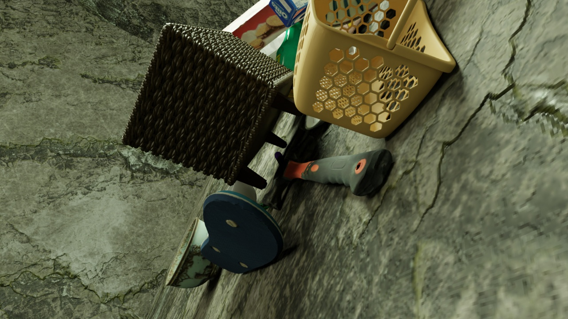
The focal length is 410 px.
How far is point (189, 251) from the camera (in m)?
0.862
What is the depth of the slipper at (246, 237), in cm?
58.7
